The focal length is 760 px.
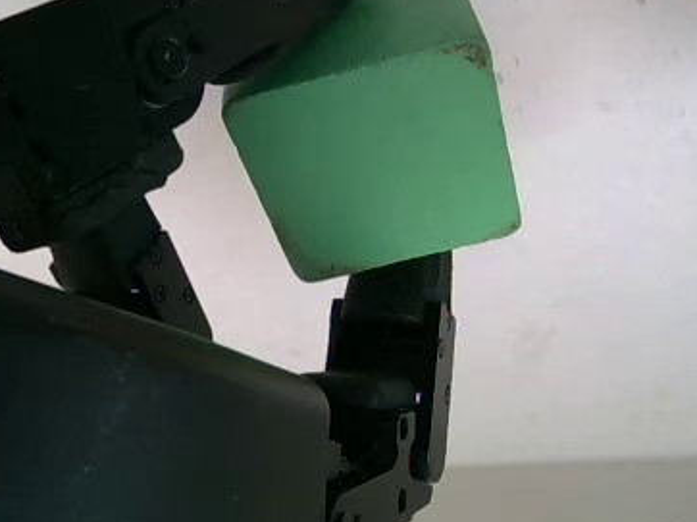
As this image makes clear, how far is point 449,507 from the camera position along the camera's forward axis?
0.704 metres

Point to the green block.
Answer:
(376, 139)

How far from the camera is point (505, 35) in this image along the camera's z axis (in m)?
0.287

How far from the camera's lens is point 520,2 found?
0.903 feet

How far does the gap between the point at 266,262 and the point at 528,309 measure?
170 mm

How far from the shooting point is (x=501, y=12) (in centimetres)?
27.8

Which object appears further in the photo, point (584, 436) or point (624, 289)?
point (584, 436)

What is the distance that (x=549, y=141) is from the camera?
1.125 ft

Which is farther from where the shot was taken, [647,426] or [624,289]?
[647,426]

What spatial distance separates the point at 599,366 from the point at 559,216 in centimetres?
19.5

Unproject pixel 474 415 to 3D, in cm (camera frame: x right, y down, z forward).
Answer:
(9.5, 11.7, 60.8)

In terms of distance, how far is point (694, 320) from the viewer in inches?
19.93

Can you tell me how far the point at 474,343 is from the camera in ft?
1.656

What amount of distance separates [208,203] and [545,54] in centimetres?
16.0

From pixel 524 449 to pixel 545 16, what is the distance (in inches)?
19.09

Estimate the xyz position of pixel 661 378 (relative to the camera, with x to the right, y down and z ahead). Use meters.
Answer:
(0.224, 0.083, 0.580)

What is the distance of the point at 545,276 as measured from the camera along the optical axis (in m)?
0.441
